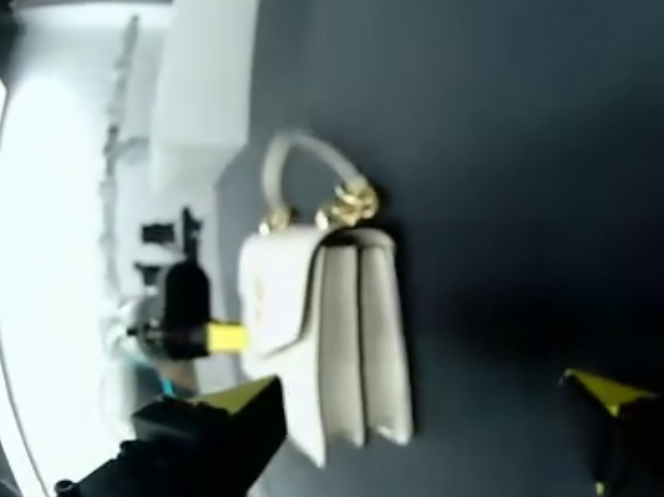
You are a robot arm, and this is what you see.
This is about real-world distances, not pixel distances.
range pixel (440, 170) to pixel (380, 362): 10.8 cm
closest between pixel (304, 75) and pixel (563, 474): pixel (563, 474)
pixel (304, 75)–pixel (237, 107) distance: 22.3 cm
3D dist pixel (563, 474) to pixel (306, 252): 16.1 cm
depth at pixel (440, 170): 18.0 cm
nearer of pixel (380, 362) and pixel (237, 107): pixel (380, 362)
